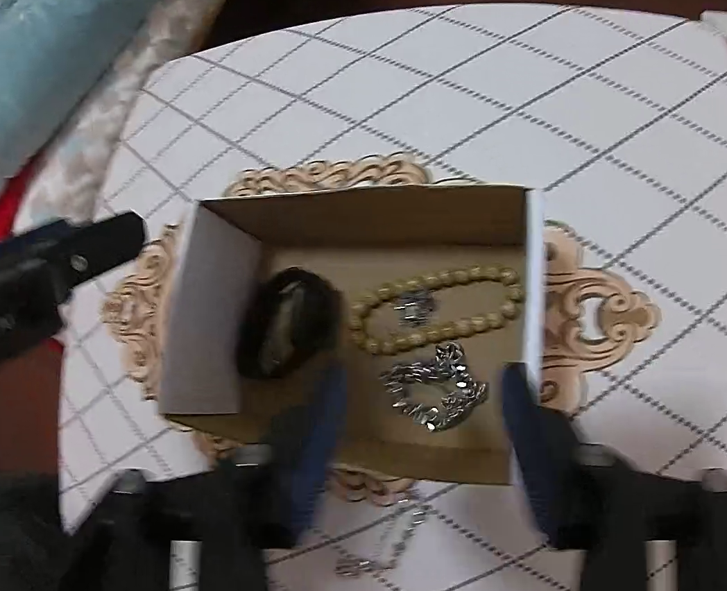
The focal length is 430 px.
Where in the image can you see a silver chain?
(435, 390)

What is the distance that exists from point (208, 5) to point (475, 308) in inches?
22.07

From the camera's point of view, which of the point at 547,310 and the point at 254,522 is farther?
the point at 547,310

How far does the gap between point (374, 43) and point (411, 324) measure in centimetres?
21.9

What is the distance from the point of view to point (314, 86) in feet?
0.982

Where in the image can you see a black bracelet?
[288, 324]

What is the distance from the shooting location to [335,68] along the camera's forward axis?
29.7 centimetres

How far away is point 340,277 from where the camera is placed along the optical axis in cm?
25.5

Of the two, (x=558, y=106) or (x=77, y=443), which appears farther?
(x=77, y=443)

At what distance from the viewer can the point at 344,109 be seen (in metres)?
0.284

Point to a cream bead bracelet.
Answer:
[435,310]

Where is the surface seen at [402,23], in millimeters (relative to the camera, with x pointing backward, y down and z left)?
(-286, -213, -24)

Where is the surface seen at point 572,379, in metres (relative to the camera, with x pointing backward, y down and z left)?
(-0.201, 0.046, -0.107)

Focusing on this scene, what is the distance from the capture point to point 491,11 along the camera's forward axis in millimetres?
262

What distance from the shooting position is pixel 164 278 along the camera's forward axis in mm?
310

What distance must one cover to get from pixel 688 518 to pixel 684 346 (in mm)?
163

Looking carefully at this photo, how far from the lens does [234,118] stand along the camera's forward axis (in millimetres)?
321

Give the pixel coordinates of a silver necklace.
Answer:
(386, 546)

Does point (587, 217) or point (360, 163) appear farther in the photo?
point (360, 163)

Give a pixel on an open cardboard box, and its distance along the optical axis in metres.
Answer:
[216, 306], 0.239 metres

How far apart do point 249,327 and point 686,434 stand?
0.259 m

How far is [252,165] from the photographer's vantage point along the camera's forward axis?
30.2cm
